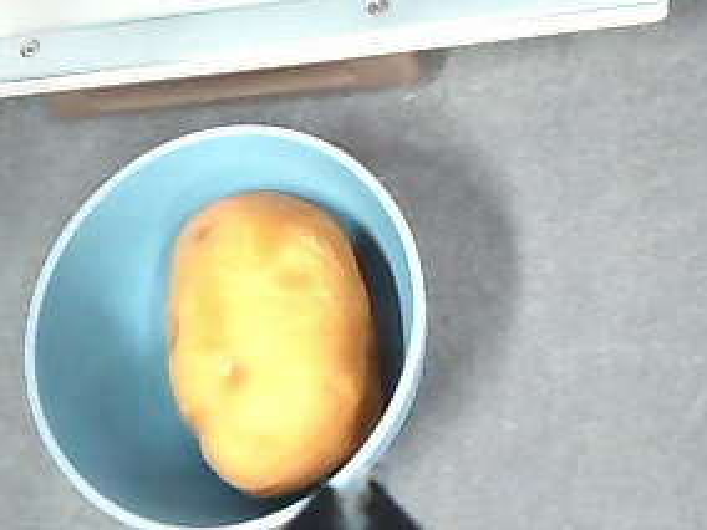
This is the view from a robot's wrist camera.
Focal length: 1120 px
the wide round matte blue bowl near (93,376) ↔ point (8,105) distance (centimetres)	14
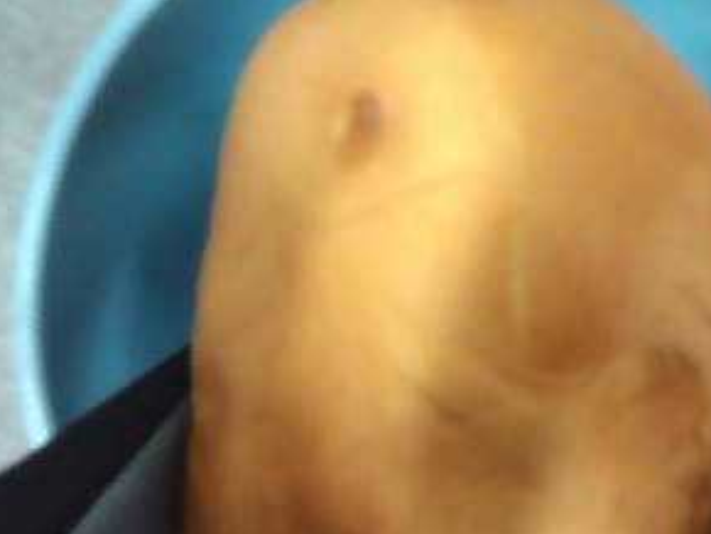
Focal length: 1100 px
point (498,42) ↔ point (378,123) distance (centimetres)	1
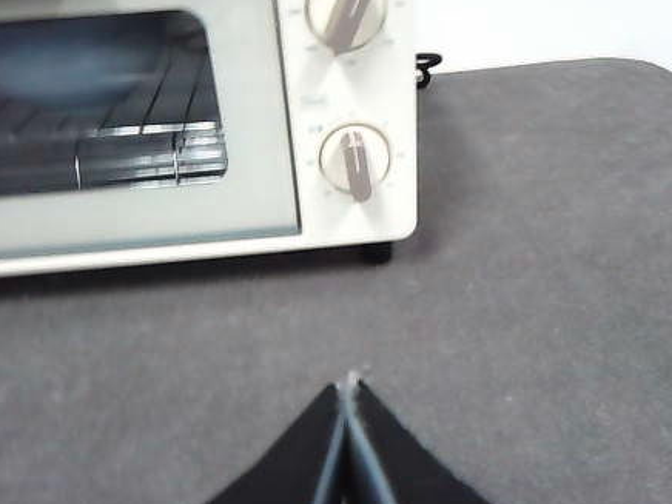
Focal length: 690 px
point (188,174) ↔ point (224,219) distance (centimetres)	3
